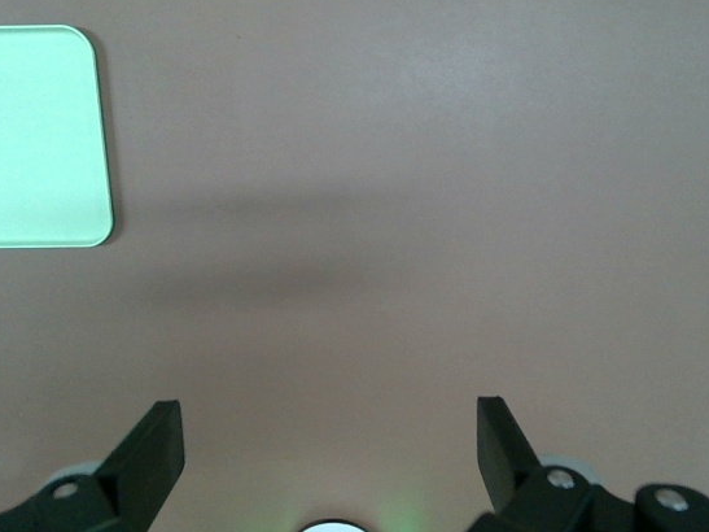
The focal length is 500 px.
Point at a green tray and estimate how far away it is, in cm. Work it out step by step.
Location: (27, 182)
Edges: (29, 26), (29, 247)
Span in pixels = 247 - 26 = 221 px
Actual span ≈ 27.0 cm
Distance from the camera = focal length * actual span / span in pixels = 500 * 27.0 / 221 = 61.1 cm
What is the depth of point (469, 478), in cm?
69.7
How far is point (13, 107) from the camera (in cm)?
60.3
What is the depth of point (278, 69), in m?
0.59
